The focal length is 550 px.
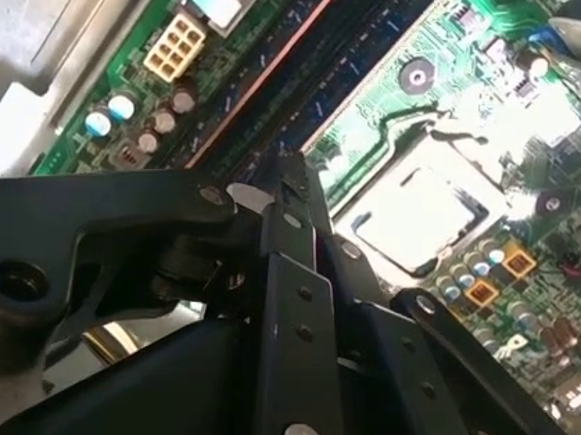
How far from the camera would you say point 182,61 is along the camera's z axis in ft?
0.54

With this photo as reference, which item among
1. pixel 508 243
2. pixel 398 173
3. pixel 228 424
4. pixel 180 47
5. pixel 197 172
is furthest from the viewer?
pixel 508 243

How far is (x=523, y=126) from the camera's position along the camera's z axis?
0.632 ft

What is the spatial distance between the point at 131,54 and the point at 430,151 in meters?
0.10

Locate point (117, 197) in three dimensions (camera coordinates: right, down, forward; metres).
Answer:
(-0.030, -0.004, 0.095)

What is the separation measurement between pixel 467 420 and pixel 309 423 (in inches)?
1.80

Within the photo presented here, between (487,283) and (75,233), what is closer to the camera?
(75,233)

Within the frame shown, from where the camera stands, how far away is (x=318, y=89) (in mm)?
171

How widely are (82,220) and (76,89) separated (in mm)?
116

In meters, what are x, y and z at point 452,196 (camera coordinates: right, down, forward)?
(0.058, -0.008, 0.200)

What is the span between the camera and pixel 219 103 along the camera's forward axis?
6.52 inches

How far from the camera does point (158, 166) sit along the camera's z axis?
0.590 ft

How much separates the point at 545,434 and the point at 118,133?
147 mm

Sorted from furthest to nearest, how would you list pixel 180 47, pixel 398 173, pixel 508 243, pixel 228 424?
pixel 508 243, pixel 398 173, pixel 180 47, pixel 228 424

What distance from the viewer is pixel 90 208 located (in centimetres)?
8.8

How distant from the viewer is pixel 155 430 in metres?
0.06

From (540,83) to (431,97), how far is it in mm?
36

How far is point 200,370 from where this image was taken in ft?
0.25

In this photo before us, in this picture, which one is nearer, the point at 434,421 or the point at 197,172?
the point at 434,421

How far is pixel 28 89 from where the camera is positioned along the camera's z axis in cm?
18.8

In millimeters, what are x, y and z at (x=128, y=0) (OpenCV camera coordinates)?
(-52, -70, 173)

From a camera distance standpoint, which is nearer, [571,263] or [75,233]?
[75,233]
